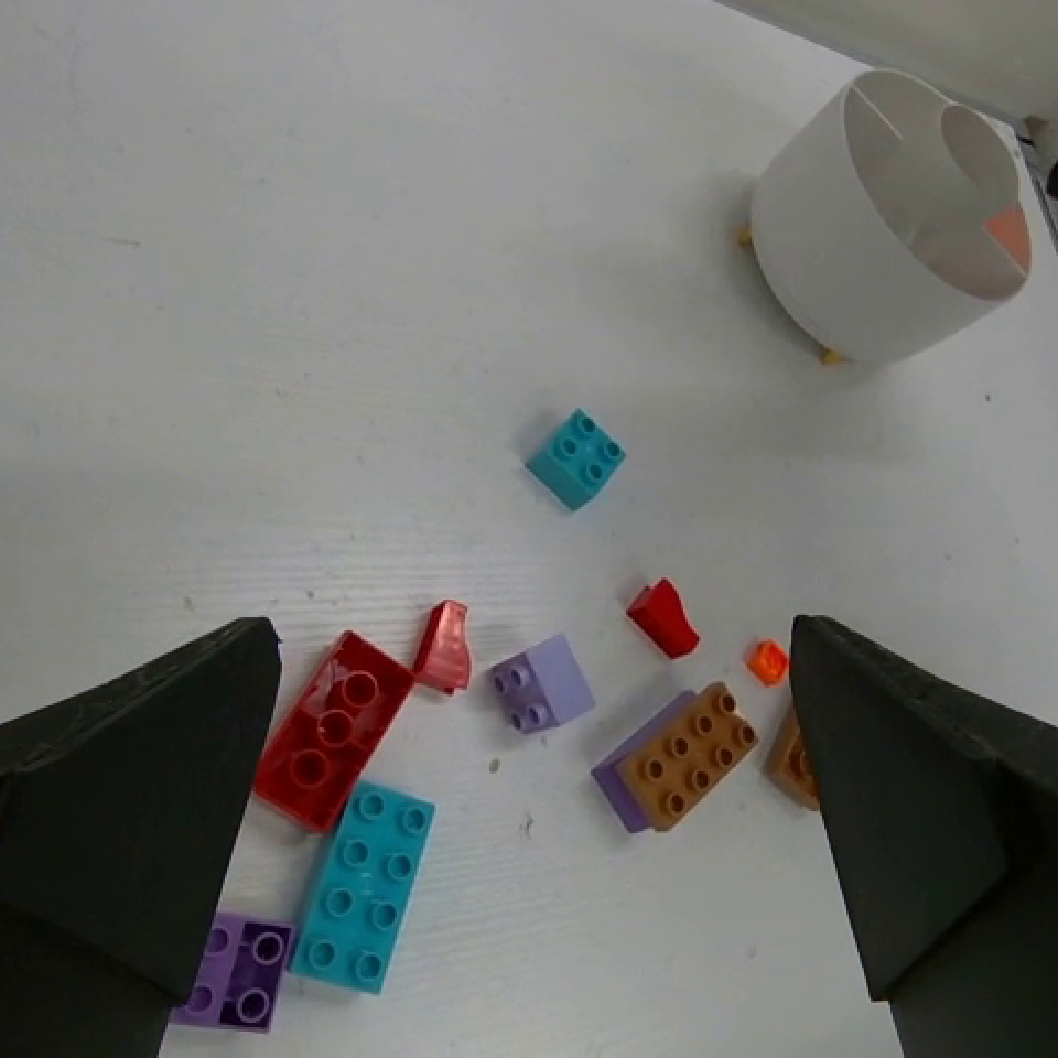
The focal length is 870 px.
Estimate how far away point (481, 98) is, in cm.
45.6
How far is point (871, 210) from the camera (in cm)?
43.2
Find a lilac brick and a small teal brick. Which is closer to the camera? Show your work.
Lilac brick: at (543, 688), depth ≈ 33.1 cm
Small teal brick: at (578, 461), depth ≈ 38.8 cm
Compare the depths: 33.1 < 38.8
Answer: lilac brick
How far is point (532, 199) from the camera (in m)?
0.451
